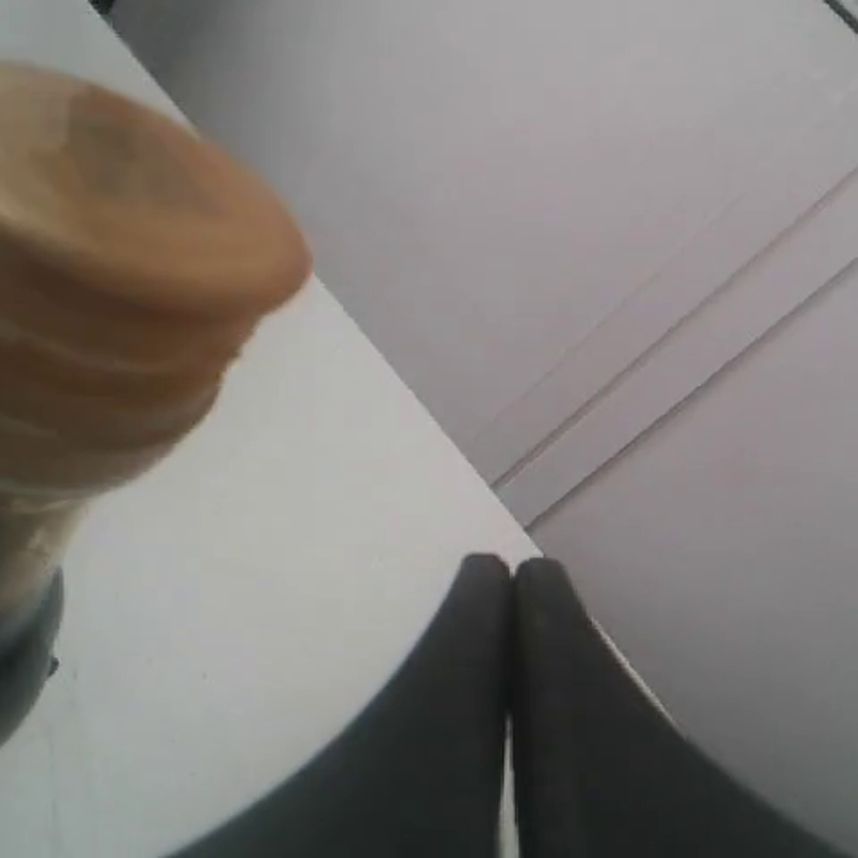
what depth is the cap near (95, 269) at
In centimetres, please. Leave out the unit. 8.2
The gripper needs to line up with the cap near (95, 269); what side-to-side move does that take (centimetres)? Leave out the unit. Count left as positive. 3.8
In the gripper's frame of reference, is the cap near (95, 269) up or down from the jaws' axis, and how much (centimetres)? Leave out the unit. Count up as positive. 5.4
